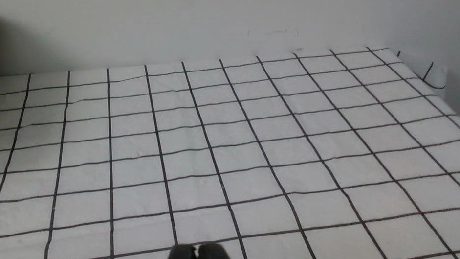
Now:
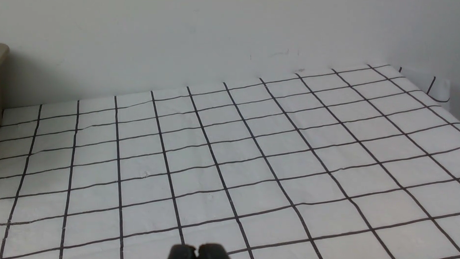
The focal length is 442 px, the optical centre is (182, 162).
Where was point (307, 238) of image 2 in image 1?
[297, 228]
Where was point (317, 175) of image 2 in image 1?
[310, 163]
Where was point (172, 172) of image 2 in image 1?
[164, 154]
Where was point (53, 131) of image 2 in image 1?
[42, 104]
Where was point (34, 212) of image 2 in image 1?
[23, 190]
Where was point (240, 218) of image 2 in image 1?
[232, 205]
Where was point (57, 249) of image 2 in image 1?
[47, 230]
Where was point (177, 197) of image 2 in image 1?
[169, 180]
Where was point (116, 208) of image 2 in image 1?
[107, 190]
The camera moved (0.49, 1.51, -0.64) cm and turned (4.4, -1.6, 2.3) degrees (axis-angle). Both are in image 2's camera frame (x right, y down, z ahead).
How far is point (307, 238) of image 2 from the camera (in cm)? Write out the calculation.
In image 1: (297, 228)
Lens distortion: small
Corrected for the turn = (297, 228) rotated by (-4.4, 1.6, -2.3) degrees = (315, 259)
Disparity in y = 259 - 238 = 21 px
Pixels from centre = 259 - 162 = 97 px
Depth = (focal length * move down - pixels from centre * move ahead) / disparity = (442 * 1.51 - 97 * (-0.64)) / 21 = (667.42 - (-62.08)) / 21 = 729.5 / 21 = 34.7 cm
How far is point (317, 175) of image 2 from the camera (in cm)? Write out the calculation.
In image 1: (310, 163)
Lens distortion: small
Corrected for the turn = (310, 163) rotated by (-4.4, 1.6, -2.3) degrees = (324, 192)
Disparity in y = 192 - 175 = 17 px
Pixels from centre = 192 - 162 = 30 px
Depth = (focal length * move down - pixels from centre * move ahead) / disparity = (442 * 1.51 - 30 * (-0.64)) / 17 = (667.42 - (-19.2)) / 17 = 686.62 / 17 = 40.4 cm
